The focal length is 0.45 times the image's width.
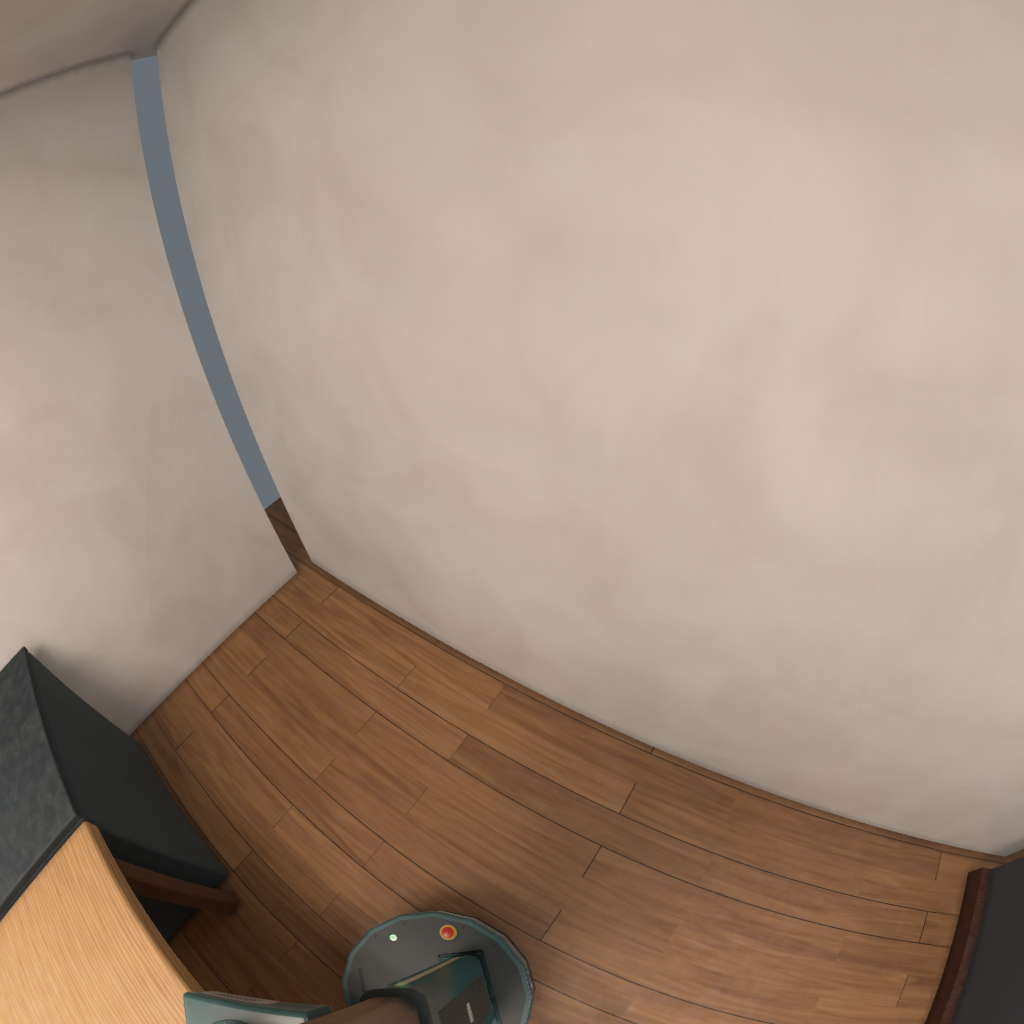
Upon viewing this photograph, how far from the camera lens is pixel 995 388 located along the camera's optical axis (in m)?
0.380

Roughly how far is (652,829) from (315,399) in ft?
5.899

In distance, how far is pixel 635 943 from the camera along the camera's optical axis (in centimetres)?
97.4

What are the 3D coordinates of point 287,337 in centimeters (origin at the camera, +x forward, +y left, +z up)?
(123.0, 67.9, 52.8)

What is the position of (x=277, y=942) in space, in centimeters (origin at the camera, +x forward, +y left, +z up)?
(95.5, 80.1, -147.1)

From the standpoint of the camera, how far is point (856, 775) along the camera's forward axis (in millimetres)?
986

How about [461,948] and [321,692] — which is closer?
[461,948]

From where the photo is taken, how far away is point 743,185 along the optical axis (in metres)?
0.456

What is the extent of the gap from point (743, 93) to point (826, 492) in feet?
2.025

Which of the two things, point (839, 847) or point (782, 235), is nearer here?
point (782, 235)

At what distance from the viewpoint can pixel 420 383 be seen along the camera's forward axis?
1040 mm

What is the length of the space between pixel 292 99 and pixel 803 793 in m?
2.493

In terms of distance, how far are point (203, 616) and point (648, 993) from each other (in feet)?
7.666

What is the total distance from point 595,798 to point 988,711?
1.255 m

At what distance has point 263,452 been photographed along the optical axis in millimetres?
1856

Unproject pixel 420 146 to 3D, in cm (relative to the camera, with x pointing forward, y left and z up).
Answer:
(65.0, 16.5, 66.1)

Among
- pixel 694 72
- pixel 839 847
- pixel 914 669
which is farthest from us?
pixel 839 847

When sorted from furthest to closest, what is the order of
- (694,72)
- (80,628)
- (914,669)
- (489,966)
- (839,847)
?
1. (80,628)
2. (839,847)
3. (489,966)
4. (914,669)
5. (694,72)

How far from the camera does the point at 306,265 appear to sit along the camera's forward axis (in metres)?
0.996

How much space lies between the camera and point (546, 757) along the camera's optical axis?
4.995 ft

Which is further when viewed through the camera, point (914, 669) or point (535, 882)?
point (535, 882)

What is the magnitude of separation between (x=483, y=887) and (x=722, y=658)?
1.063m

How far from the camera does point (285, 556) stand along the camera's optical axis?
7.200ft
